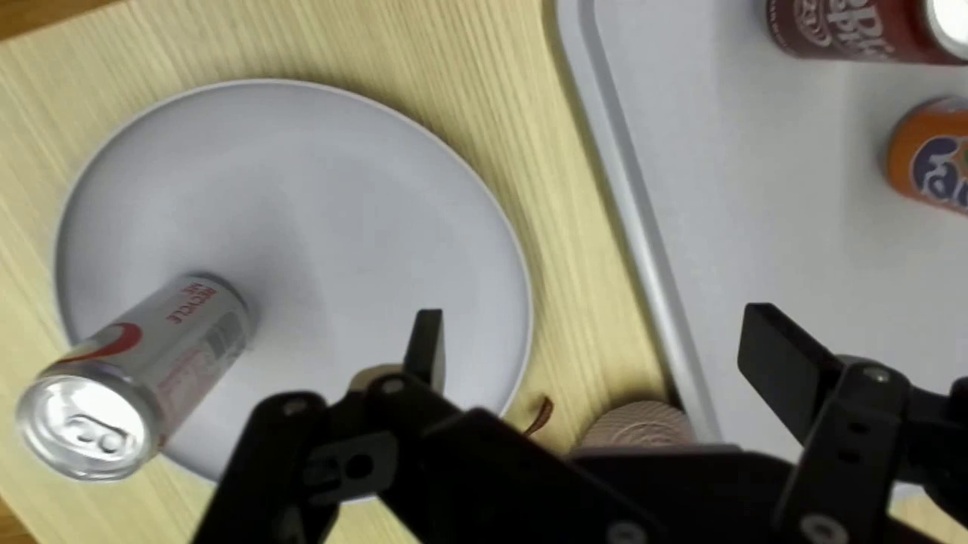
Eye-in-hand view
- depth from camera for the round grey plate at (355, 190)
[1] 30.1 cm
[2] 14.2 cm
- [1]
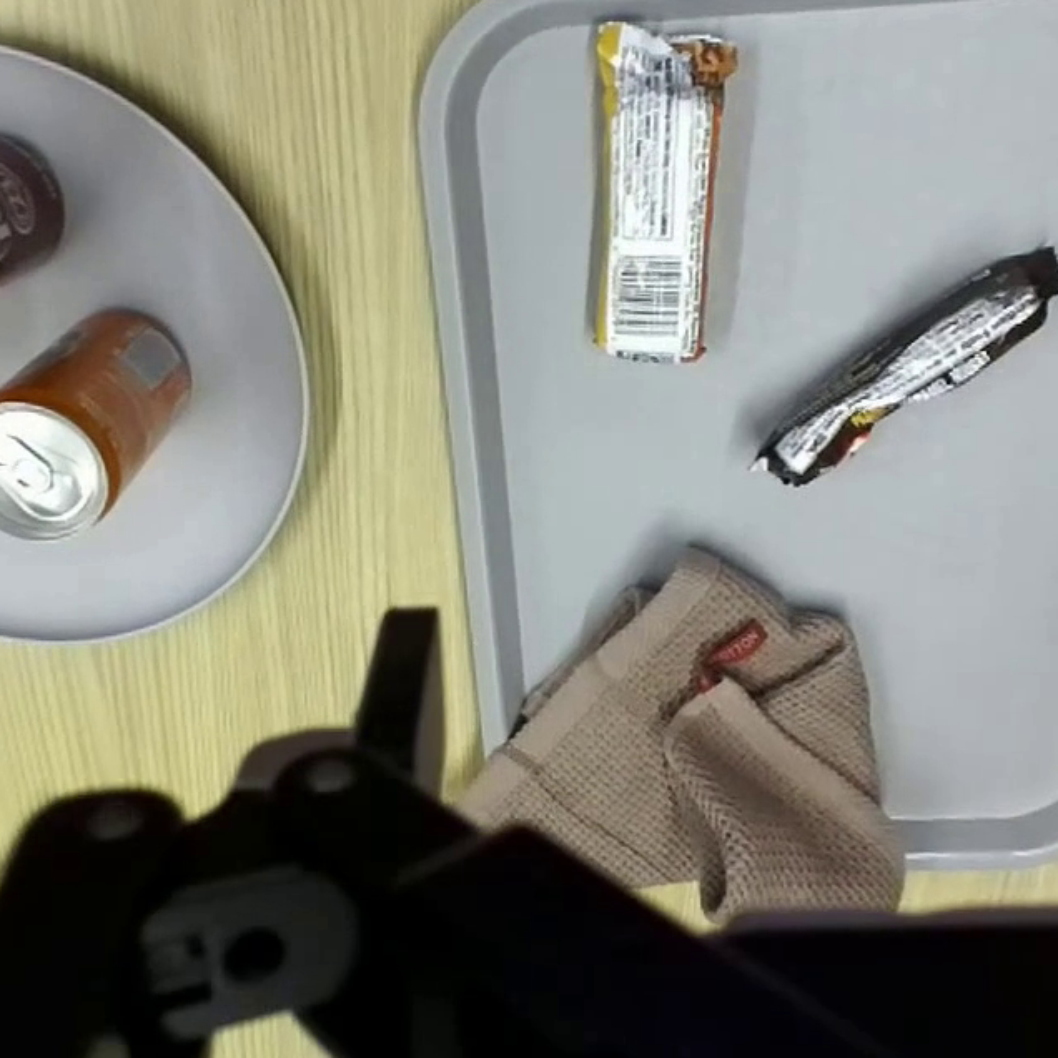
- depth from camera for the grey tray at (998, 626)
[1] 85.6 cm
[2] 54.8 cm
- [2]
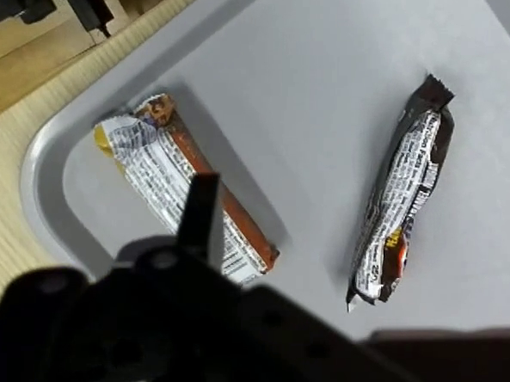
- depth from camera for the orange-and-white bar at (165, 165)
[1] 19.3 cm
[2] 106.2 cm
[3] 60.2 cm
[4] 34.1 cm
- [4]
